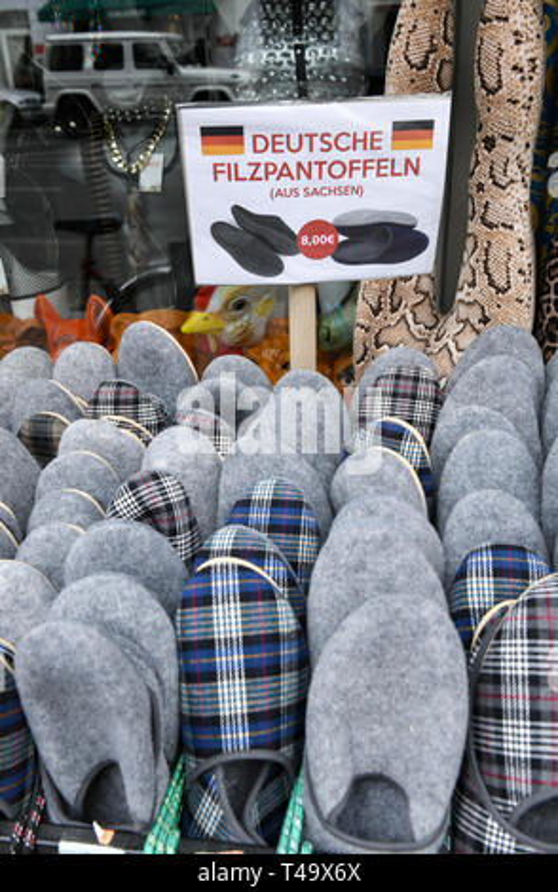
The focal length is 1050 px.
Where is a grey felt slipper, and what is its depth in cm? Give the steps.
Location: (386, 729)
Endpoints: (367, 853), (407, 598)
Size in pixels = sqrt((407 - 367)^2 + (853 - 598)^2) = 258 px
Real size: about 19.9 cm
Distance = focal length * real size / size in pixels = 1050 * 19.9 / 258 = 81.0 cm
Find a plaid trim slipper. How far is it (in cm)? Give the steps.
Location: (241, 689)
Endpoints: (241, 530), (241, 841)
Size in pixels = 841 - 530 = 311 px
Real size: about 25.3 cm
Distance = focal length * real size / size in pixels = 1050 * 25.3 / 311 = 85.4 cm
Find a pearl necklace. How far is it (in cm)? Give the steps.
Location: (145, 152)
Endpoints: (114, 162), (171, 112)
Size in pixels = sqrt((171 - 114)^2 + (162 - 112)^2) = 76 px
Real size: about 13.3 cm
Distance = focal length * real size / size in pixels = 1050 * 13.3 / 76 = 183.8 cm
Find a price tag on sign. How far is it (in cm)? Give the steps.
Location: (314, 188)
Endpoints: (188, 200), (445, 177)
Size in pixels = sqrt((445 - 188)^2 + (200 - 177)^2) = 258 px
Real size: about 29.8 cm
Distance = focal length * real size / size in pixels = 1050 * 29.8 / 258 = 121.3 cm
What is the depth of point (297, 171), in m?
1.198
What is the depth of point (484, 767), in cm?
82.2
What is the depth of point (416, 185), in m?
1.221
